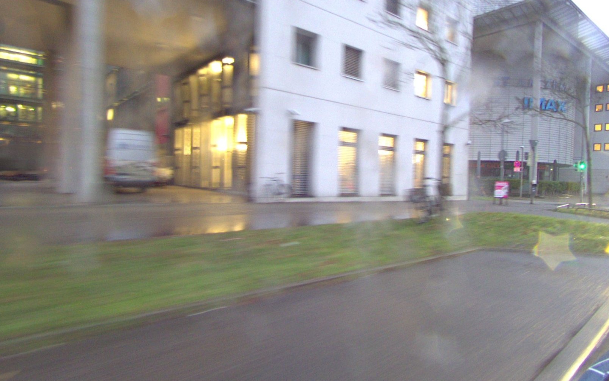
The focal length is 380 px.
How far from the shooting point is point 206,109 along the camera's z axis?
20.8 m

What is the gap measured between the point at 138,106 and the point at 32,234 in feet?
90.5

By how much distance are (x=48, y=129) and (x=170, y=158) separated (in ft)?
20.6

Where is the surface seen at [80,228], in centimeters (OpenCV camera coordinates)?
(-404, 65, 674)

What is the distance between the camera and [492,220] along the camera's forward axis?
36.3ft

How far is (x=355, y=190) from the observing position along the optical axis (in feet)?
56.6

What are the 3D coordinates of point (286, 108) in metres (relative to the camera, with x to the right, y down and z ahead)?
(-0.68, -3.02, 14.28)

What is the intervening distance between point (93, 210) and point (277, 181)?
6530 mm

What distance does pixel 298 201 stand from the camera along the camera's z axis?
14.7 metres

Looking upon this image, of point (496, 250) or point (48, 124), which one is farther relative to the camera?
point (48, 124)

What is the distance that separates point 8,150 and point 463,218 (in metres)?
26.8

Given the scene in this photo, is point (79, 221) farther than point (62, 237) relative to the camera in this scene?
Yes

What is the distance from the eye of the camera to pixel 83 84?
1073 centimetres

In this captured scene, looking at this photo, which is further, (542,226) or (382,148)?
(382,148)

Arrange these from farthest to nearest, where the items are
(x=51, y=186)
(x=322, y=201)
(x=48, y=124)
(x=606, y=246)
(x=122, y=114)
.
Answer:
(x=122, y=114) → (x=48, y=124) → (x=51, y=186) → (x=322, y=201) → (x=606, y=246)

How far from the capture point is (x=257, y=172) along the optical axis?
1389cm

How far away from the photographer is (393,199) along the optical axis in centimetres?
1853

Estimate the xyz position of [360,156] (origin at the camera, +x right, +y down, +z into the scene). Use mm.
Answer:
(2553, -1504, 17149)

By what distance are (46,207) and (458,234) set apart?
32.2ft

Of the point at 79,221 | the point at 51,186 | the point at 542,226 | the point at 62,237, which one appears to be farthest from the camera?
the point at 51,186

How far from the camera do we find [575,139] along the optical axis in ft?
159

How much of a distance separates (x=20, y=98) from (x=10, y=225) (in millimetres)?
38112

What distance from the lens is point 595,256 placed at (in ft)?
24.4
